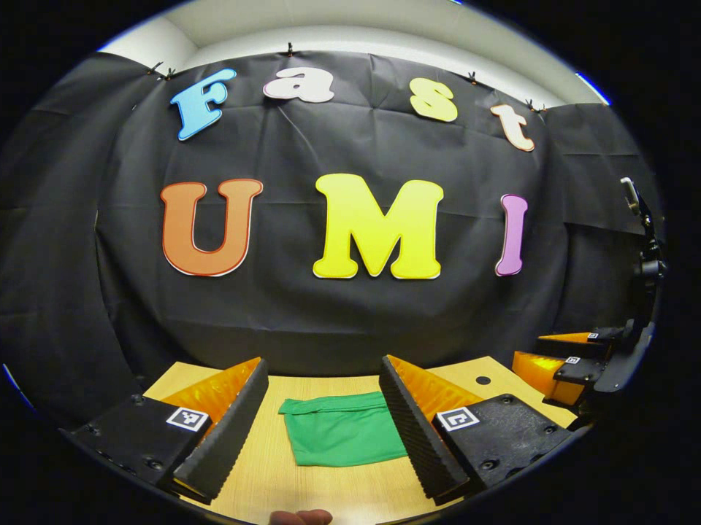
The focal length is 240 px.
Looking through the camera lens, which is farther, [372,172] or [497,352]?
[497,352]

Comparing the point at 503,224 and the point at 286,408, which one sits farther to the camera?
the point at 503,224

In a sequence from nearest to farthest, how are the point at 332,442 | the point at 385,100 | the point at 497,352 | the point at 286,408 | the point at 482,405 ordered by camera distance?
the point at 482,405 → the point at 332,442 → the point at 286,408 → the point at 385,100 → the point at 497,352

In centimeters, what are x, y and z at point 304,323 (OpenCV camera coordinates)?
(-11.2, 17.0, 54.5)

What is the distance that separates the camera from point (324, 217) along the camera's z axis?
1.770ft

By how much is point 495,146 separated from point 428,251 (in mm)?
512

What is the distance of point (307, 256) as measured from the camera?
0.541m

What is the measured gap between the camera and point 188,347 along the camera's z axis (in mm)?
504

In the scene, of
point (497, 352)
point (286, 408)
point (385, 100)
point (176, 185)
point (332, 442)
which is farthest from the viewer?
point (497, 352)

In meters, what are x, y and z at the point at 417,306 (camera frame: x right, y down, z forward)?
(0.176, 0.129, 0.583)

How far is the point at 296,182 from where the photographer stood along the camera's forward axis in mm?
524

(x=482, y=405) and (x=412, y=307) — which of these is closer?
(x=482, y=405)

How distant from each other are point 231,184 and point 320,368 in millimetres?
595

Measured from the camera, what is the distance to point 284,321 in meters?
0.539

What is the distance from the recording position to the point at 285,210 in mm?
526

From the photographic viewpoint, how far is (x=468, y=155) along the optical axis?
580mm

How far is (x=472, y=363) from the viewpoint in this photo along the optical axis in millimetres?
619

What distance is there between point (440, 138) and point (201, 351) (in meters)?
0.998

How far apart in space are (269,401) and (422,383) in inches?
19.90

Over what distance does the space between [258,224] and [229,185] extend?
5.65 inches

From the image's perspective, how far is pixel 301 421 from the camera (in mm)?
373

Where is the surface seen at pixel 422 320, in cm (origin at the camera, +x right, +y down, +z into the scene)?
(19.6, 17.5, 59.1)

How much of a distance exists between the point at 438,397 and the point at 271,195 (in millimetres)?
552
